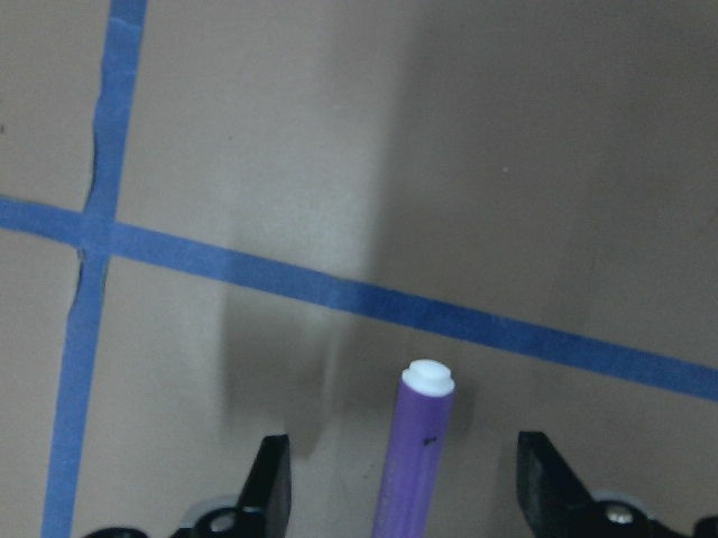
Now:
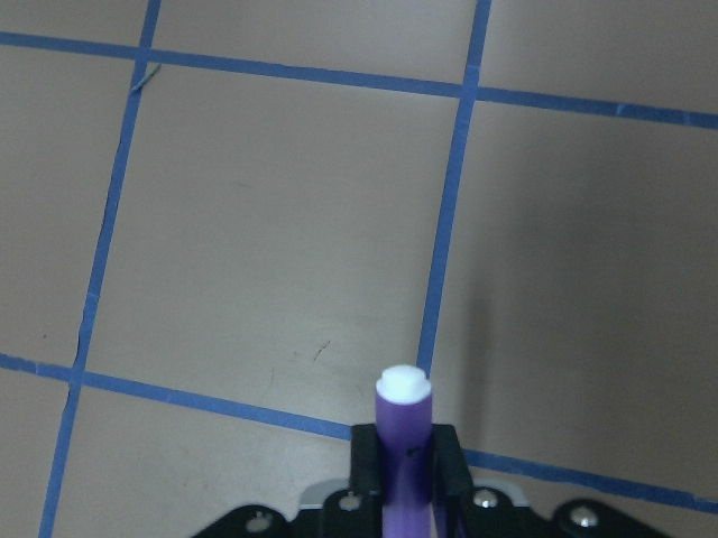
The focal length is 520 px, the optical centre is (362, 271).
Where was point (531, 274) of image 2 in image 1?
out of view
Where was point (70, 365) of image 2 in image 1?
[78, 208]
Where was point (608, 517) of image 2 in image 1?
on the gripper
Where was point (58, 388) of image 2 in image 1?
[52, 260]
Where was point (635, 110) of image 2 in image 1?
out of view
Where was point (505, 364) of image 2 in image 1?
out of view
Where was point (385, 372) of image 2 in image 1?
moved
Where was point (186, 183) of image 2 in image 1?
out of view
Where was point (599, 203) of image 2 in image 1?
out of view
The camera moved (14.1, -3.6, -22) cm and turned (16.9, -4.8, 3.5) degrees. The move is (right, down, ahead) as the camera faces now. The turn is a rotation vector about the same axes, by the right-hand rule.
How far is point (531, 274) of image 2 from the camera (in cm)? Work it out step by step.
Same point in image 1: out of view, so can't triangulate
Depth by eye ~ 34.5 cm
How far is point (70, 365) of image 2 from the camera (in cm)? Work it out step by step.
Same point in image 1: (78, 208)
Lens distortion: small
Without the rotation = (78, 208) rotated by (-16.9, 4.8, -3.5) degrees = (131, 378)
Disparity in x = 131 - 70 = 61 px
Pixels from centre = 131 - 362 = -231 px
Depth = (focal length * move right - pixels from centre * move ahead) / disparity = (520 * 14.1 - (-231) * (-22)) / 61 = (7332 - 5082) / 61 = 2250 / 61 = 36.9 cm
